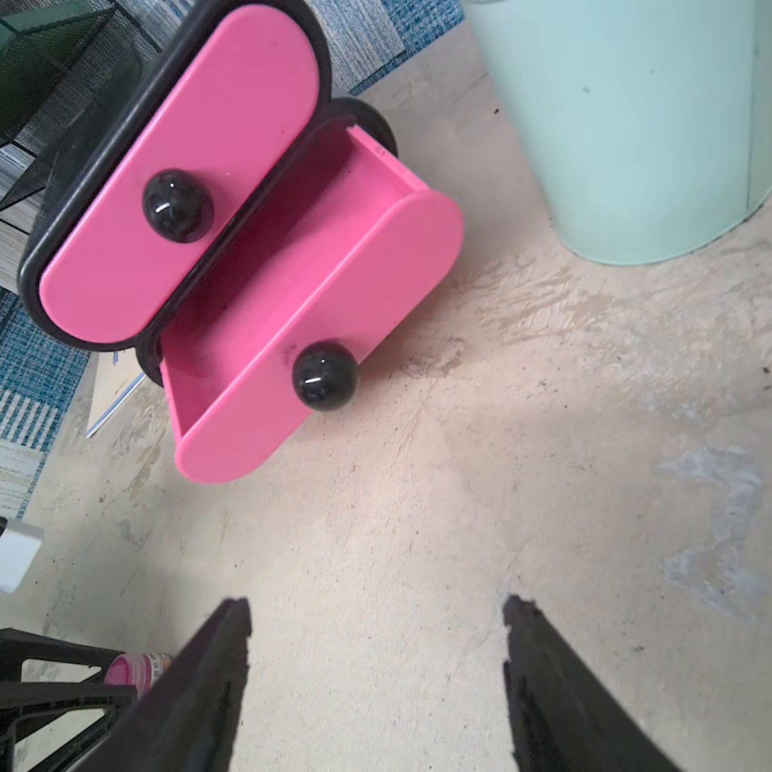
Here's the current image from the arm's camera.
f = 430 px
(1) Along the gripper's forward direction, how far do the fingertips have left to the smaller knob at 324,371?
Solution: 10.8 centimetres
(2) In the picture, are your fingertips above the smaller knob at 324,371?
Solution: No
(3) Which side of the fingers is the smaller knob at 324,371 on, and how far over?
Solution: Left: 2.3 centimetres
